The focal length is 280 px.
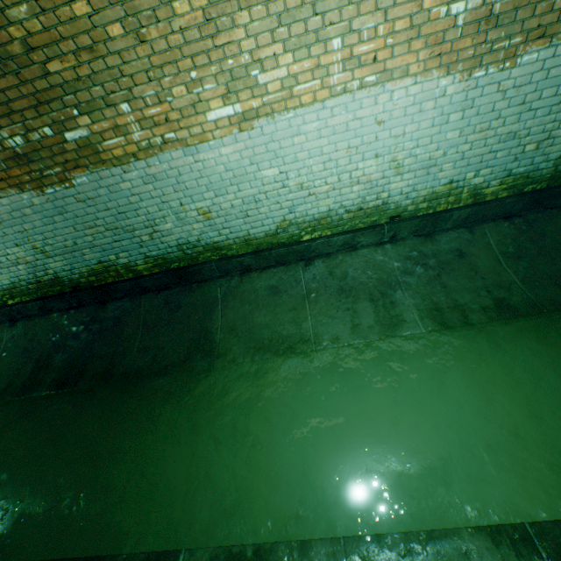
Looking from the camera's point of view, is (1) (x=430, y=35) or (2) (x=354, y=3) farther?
(1) (x=430, y=35)

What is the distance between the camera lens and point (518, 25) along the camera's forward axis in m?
2.60

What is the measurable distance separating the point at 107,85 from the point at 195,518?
13.6 feet

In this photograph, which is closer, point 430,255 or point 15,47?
point 15,47

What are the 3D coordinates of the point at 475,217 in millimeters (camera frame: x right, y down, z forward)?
(2637, -847, 3793)

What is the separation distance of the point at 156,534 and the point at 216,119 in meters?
4.01

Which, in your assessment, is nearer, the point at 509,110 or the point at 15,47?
the point at 15,47

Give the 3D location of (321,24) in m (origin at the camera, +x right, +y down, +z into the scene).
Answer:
(0.37, -2.30, 2.52)

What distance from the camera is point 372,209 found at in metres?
3.78

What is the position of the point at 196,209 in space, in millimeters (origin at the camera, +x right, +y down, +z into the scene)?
(-1108, -934, 3713)

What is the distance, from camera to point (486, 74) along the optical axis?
284 cm

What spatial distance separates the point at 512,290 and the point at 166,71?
441cm

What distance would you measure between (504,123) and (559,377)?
2723mm

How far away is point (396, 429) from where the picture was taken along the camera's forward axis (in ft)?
8.58

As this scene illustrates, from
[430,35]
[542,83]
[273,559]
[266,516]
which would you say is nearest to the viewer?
[273,559]

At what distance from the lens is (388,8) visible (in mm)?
2469

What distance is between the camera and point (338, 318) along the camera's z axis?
357 cm

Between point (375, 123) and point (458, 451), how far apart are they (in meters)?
3.31

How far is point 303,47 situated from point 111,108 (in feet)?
6.64

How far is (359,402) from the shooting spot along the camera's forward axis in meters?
2.88

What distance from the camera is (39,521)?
2.74 metres

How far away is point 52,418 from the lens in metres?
3.63

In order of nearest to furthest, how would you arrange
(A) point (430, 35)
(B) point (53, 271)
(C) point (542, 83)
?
1. (A) point (430, 35)
2. (C) point (542, 83)
3. (B) point (53, 271)
